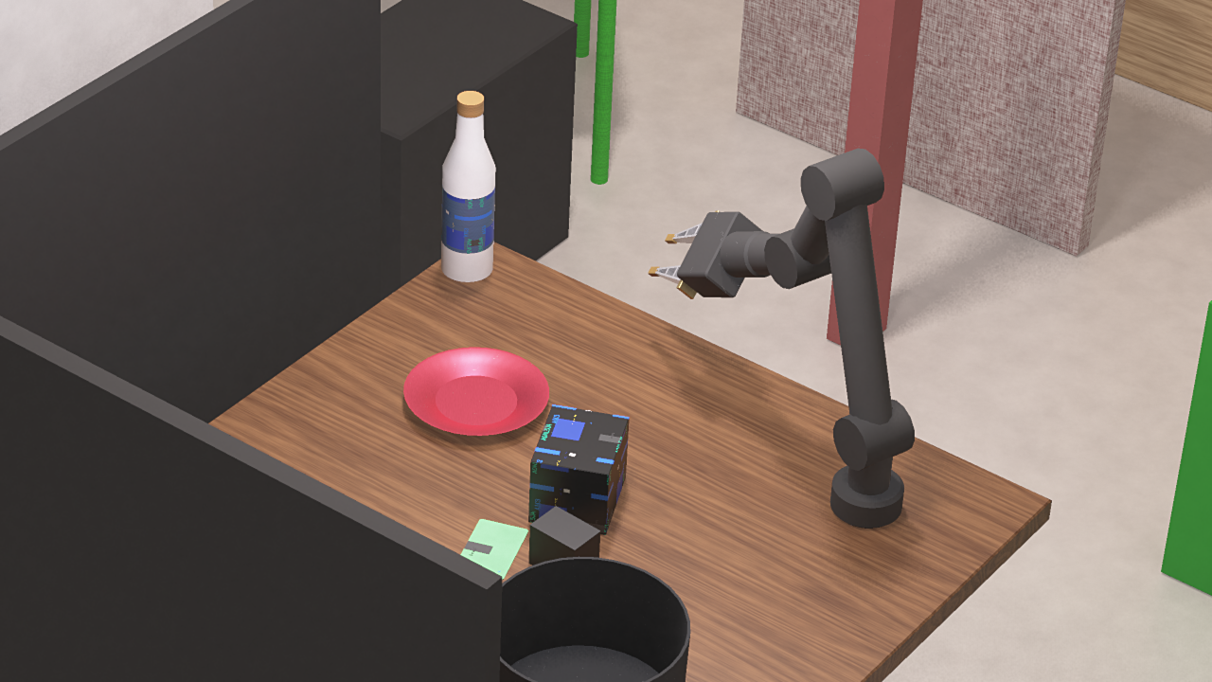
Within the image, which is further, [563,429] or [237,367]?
[237,367]

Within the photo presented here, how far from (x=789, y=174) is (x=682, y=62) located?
36.9 centimetres

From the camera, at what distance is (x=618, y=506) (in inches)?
142.84

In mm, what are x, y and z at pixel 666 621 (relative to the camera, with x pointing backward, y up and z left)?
(-3370, -276, -59)

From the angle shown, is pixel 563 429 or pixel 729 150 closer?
pixel 563 429

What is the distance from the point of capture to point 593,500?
3564mm

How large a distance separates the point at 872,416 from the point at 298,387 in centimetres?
65.2

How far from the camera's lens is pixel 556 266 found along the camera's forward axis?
5243 mm

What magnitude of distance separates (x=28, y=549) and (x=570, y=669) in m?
0.62

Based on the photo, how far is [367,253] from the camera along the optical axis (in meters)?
4.14

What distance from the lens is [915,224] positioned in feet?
17.63

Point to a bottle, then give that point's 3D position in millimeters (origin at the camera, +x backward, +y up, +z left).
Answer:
(468, 197), at (-3875, 162, 156)

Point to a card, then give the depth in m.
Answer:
(494, 546), 3.566 m

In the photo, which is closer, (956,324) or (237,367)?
(237,367)

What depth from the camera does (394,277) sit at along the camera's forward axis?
194.79 inches

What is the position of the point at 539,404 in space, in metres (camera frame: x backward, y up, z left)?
(-3.739, -0.070, 0.073)

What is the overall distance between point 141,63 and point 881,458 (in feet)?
2.90

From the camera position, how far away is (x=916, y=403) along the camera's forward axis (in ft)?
16.41

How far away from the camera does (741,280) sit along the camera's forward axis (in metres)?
3.73
